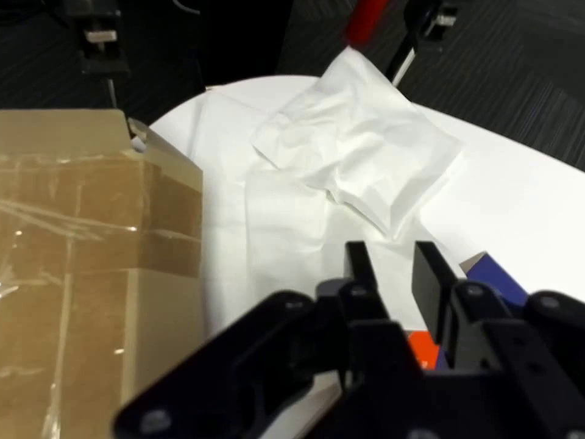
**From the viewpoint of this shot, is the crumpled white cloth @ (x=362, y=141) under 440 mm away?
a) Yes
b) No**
a) Yes

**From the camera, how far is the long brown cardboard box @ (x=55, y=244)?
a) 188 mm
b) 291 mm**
a) 188 mm

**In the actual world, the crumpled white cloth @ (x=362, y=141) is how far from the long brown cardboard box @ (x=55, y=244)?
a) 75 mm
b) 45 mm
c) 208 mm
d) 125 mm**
c) 208 mm

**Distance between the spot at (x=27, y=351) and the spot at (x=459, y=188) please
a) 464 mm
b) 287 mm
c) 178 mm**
b) 287 mm

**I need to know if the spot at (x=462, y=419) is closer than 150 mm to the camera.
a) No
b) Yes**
b) Yes

